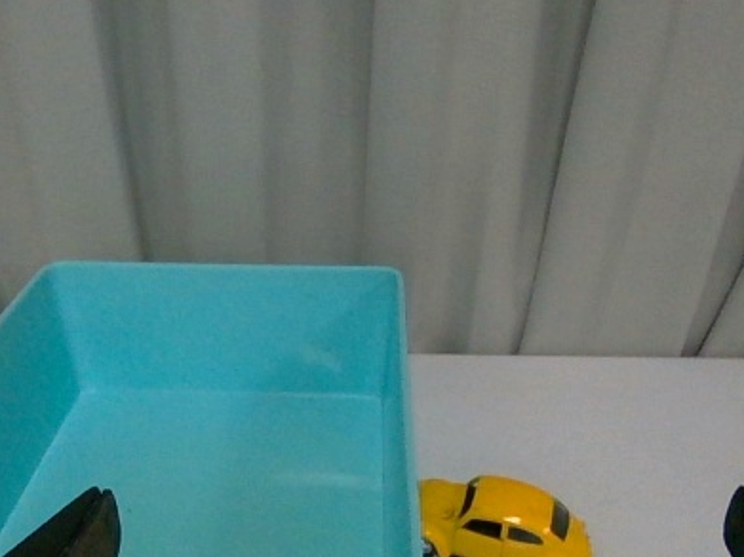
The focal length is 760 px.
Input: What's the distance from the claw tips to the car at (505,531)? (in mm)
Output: About 317 millimetres.
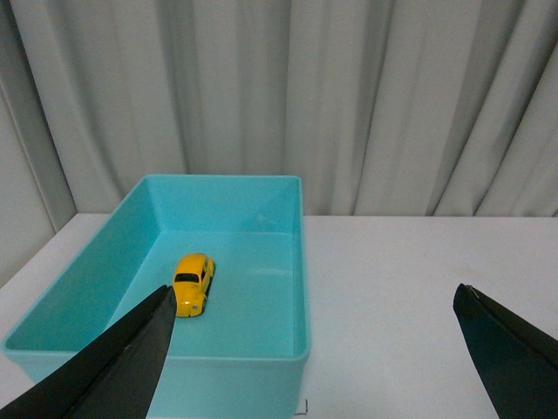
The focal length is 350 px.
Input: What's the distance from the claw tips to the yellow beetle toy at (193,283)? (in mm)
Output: About 325 millimetres.
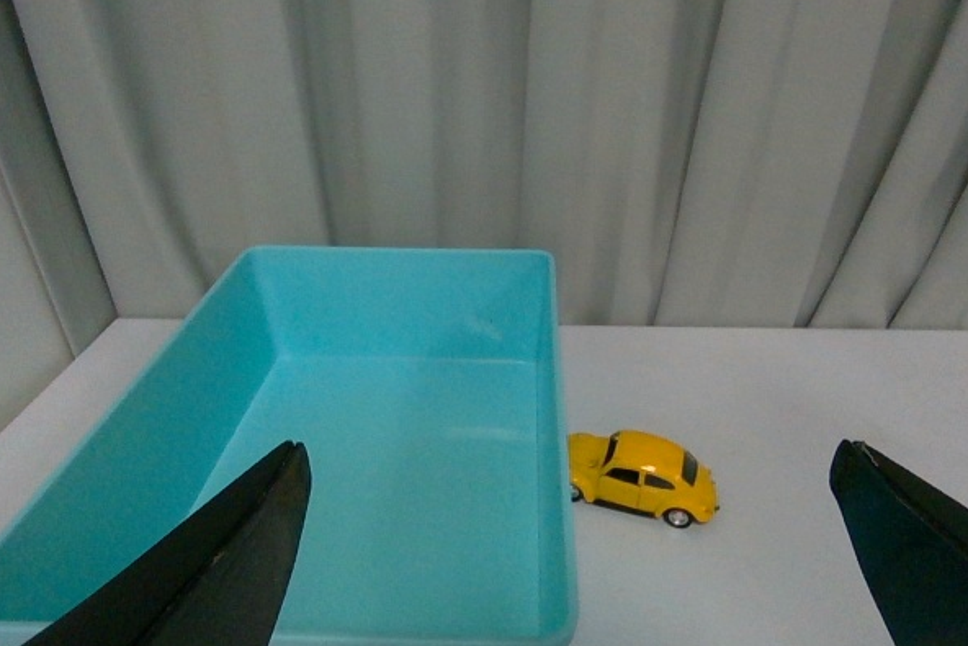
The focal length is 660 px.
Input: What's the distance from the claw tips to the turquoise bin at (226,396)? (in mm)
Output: About 415 millimetres.
